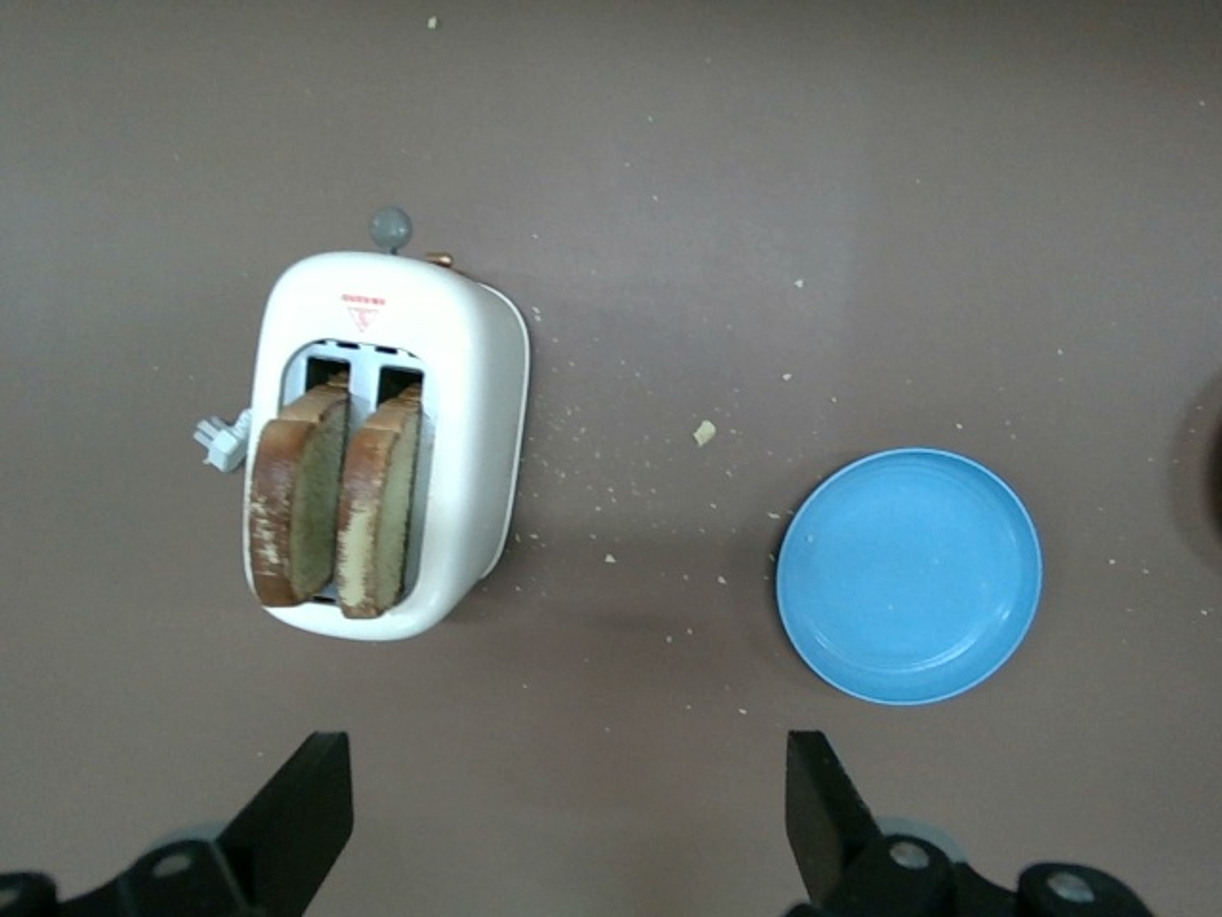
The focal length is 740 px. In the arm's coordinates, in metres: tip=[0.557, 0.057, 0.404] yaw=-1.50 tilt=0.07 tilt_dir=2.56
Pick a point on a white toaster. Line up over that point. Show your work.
White toaster: at (468, 440)
Going straight down, the gripper lands at: (627, 471)
Error right in the picture: about -0.084 m
Error up in the picture: about 0.042 m
Picture right, in the arm's axes = (cos(yaw), sin(yaw)) = (cos(-1.50), sin(-1.50)) = (0.071, -0.997)
Picture up, in the arm's axes = (-sin(yaw), cos(yaw)) = (0.997, 0.071)
Move = error right * picture right + error up * picture up = -0.084 * (0.071, -0.997) + 0.042 * (0.997, 0.071) = (0.036, 0.087) m
Goal = tip + move = (0.557, 0.057) + (0.036, 0.087) = (0.593, 0.144) m
Distance to move = sqrt(0.036^2 + 0.087^2) = 0.094 m
Lined up already (within 0.02 m)? 0.094 >= 0.02, so no
